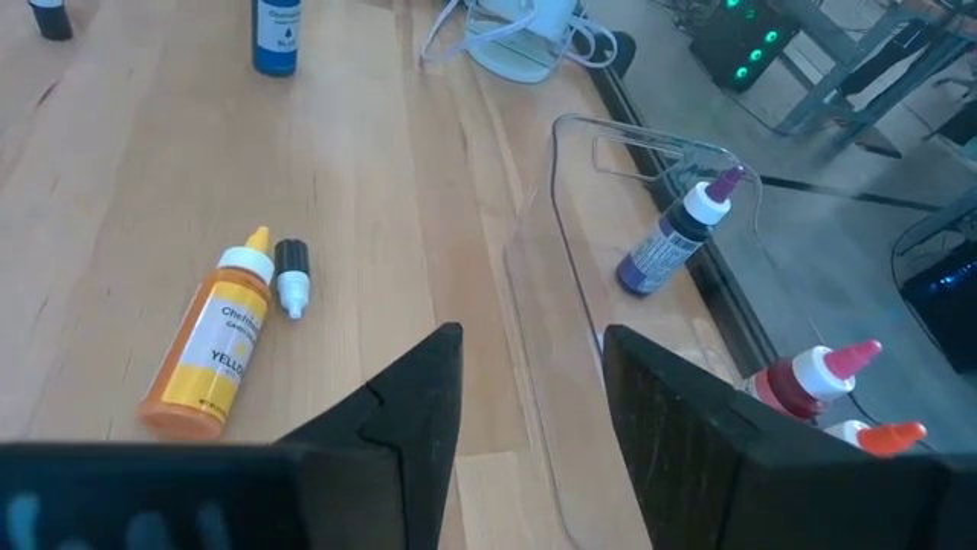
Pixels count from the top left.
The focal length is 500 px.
1. If you covered the half of the photo that doesn't show the purple bottle @ (690,219), which half would stay visible, left or right?
Right
2. If someone behind the camera can't find the purple bottle @ (690,219), should I say check to the right or left of the orange bottle @ (185,407)?
Right
